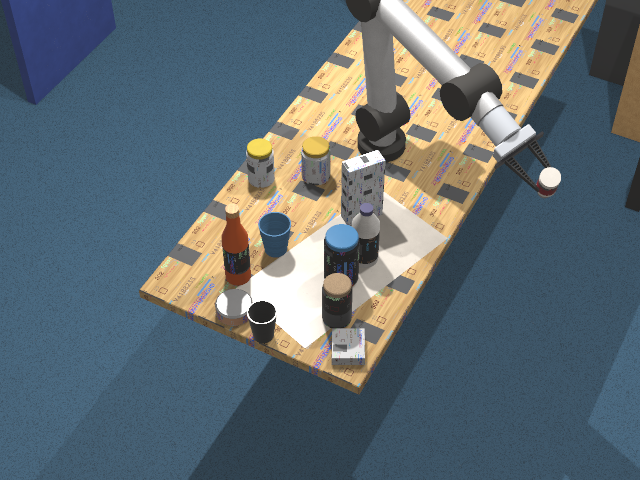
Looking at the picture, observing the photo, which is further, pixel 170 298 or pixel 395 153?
pixel 395 153

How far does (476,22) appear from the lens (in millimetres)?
3236

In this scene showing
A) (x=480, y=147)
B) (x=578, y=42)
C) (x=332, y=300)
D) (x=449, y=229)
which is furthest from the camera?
(x=578, y=42)

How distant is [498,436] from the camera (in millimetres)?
3200

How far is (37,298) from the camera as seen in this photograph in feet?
11.595

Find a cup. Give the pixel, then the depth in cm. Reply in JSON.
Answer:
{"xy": [275, 233], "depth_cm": 267.1}

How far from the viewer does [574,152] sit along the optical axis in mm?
3956

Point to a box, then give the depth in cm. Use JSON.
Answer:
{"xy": [362, 184], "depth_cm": 262.8}

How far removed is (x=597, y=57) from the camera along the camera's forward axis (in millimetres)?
4150

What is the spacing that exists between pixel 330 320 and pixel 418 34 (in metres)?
0.668

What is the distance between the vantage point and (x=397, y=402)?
10.749ft

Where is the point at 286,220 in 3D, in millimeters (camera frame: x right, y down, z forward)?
(-78, -46, 2627)

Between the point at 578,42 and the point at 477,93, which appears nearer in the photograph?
the point at 477,93

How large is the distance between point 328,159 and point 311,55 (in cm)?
163.2

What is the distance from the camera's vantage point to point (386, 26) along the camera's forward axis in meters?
2.554

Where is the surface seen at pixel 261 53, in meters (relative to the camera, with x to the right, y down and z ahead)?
(-0.225, -0.717, 4.318)

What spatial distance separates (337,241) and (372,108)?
1.441ft

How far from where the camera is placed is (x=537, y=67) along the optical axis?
310.5 centimetres

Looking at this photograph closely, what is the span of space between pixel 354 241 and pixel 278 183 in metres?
0.398
